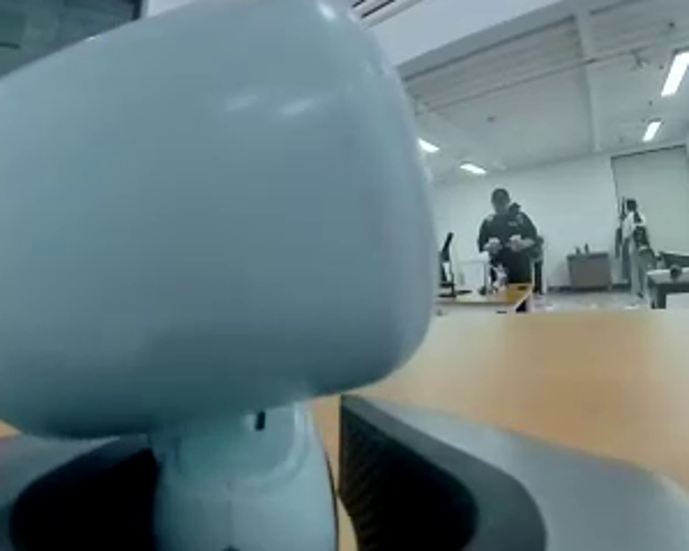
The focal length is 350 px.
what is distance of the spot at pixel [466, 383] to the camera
approx. 34.3 cm

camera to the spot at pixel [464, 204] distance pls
approx. 534.8 cm

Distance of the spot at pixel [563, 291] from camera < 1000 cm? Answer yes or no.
yes

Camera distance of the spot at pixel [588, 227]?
approx. 448.1 cm

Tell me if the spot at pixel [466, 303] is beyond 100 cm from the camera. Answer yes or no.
yes

